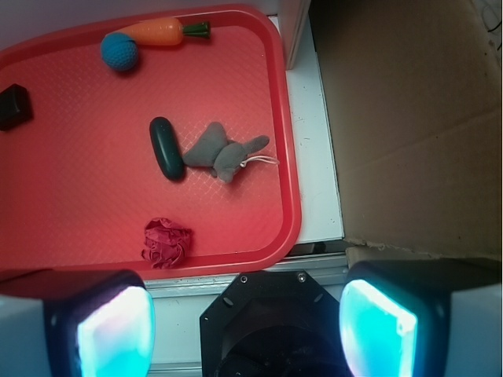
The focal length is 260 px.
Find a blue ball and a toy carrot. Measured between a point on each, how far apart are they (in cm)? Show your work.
Blue ball: pixel (119, 51), depth ~ 27.5 cm
Toy carrot: pixel (156, 31), depth ~ 28.9 cm
Gap across the image ~ 4.8 cm
Depth gap = 28.9 - 27.5 = 1.4 cm
Straight-line distance = sqrt(gap across the image**2 + depth gap**2) = sqrt(4.8**2 + 1.4**2) = 5.0 cm
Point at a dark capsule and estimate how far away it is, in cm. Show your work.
Location: (166, 147)
Opposite edges: (156, 117), (176, 181)
Apparent size = sqrt((176 - 156)**2 + (181 - 117)**2) = 67 px
Physical size ~ 7.2 cm
Distance = focal length * physical size / apparent size = 260 * 7.2 / 67 = 27.9 cm
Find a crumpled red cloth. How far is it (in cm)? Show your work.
Location: (166, 241)
Opposite edges: (163, 268), (170, 220)
Apparent size = sqrt((170 - 163)**2 + (268 - 220)**2) = 49 px
Physical size ~ 5.1 cm
Distance = focal length * physical size / apparent size = 260 * 5.1 / 49 = 27.1 cm
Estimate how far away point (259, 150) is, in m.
0.289
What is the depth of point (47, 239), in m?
0.292
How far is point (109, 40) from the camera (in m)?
0.275
